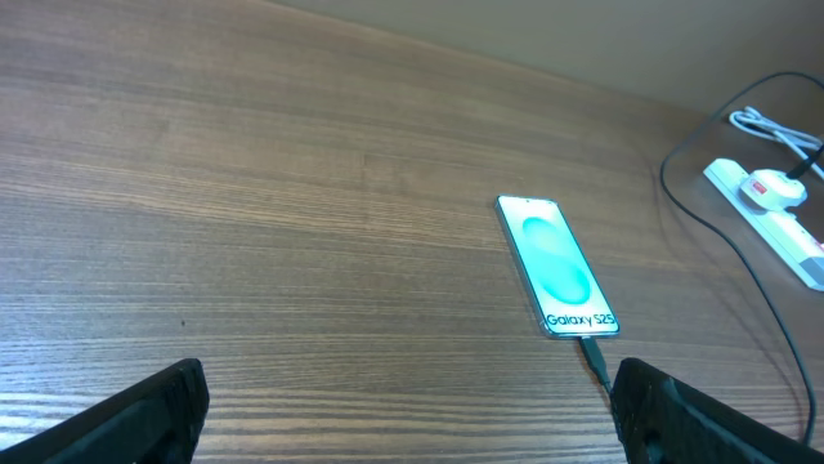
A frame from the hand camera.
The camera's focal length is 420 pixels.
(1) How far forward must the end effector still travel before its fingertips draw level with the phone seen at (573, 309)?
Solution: About 0.199 metres, forward only.
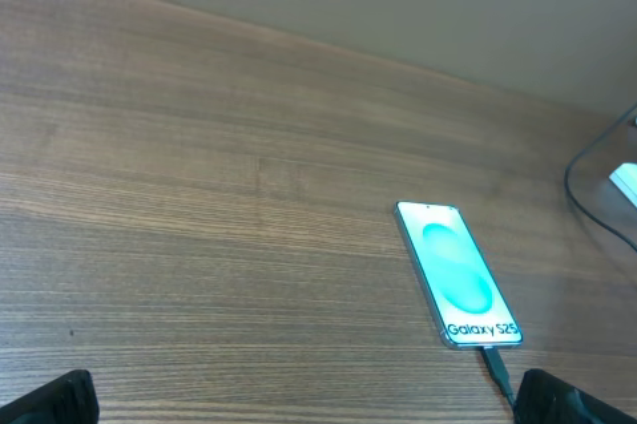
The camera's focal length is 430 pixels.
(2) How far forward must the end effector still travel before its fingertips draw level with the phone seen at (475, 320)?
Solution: About 0.197 metres, forward only.
